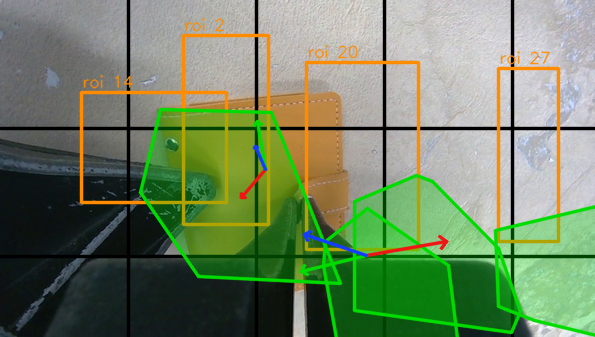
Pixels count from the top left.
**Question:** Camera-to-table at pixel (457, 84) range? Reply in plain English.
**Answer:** 6.8 inches.

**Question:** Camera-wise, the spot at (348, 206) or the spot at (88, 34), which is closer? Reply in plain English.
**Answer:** The spot at (88, 34) is closer.

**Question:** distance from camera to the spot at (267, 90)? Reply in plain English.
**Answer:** The camera is 5.8 inches from the spot at (267, 90).

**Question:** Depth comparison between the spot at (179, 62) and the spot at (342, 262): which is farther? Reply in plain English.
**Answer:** The spot at (179, 62) is farther.

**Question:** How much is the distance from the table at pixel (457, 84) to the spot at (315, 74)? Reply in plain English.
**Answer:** Around 3.3 inches, point to point.

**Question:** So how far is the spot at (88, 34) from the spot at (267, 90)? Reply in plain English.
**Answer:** roughly 3.0 inches

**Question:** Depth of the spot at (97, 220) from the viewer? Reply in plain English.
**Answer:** Its depth is about 3.8 inches.

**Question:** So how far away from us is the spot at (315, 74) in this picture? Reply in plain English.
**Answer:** Maybe 5.9 inches.

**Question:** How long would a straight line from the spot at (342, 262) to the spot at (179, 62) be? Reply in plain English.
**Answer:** About 5.1 inches, straight-line.

